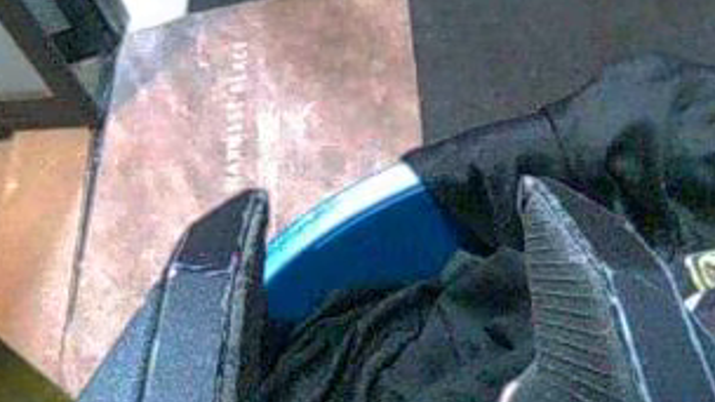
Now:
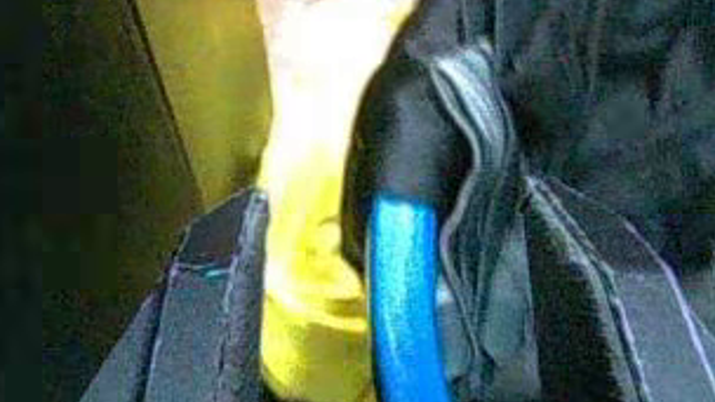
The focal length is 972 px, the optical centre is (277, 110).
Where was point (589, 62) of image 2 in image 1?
out of view
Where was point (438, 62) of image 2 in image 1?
out of view
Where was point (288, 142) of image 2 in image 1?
out of view
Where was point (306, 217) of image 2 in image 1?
out of view
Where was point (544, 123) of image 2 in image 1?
out of view
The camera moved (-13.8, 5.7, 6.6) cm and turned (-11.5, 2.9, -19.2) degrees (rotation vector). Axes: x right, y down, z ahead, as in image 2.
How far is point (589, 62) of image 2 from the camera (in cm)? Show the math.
In image 1: out of view, so can't triangulate
Depth by eye ≈ 25.9 cm
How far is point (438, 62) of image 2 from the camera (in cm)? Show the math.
In image 1: out of view, so can't triangulate
Depth by eye ≈ 22.9 cm
